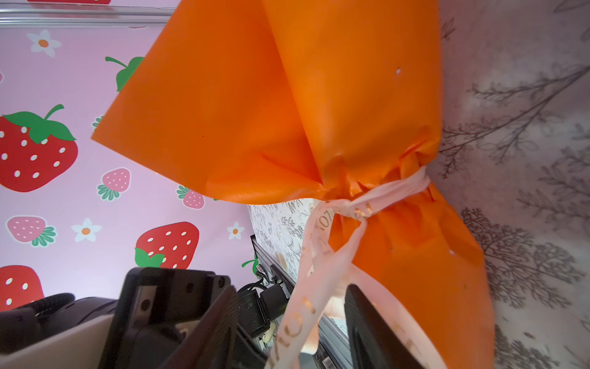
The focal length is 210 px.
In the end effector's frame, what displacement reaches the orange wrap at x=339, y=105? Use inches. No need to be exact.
1 right, 3 up and 1 forward
